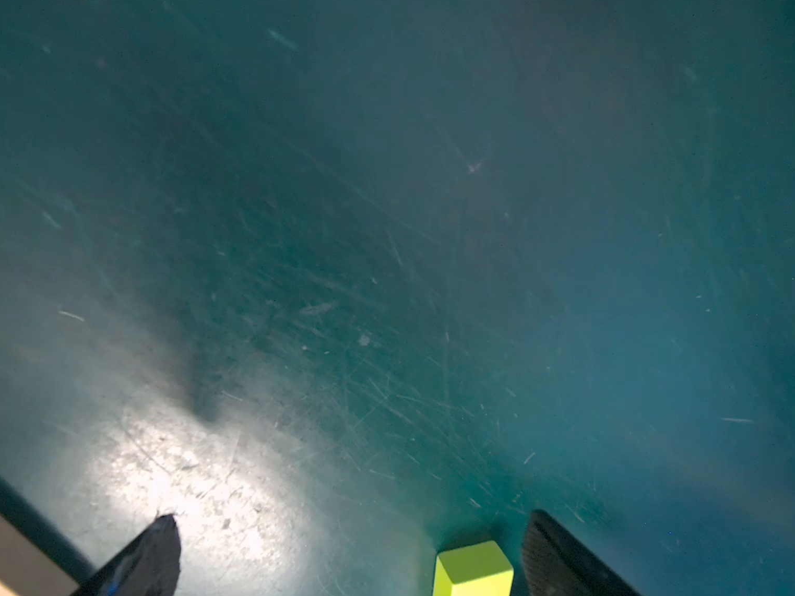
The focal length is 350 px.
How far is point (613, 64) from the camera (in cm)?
11.4
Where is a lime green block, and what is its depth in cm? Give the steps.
Pixel: (474, 572)
Opposite edges: (435, 573), (512, 573)
Size in the image = 512 - 435 = 77 px
Physical size ≈ 3.3 cm
Depth = focal length · physical size / size in the image = 350 · 3.3 / 77 = 15.0 cm
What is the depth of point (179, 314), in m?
0.104
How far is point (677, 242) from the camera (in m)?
0.139
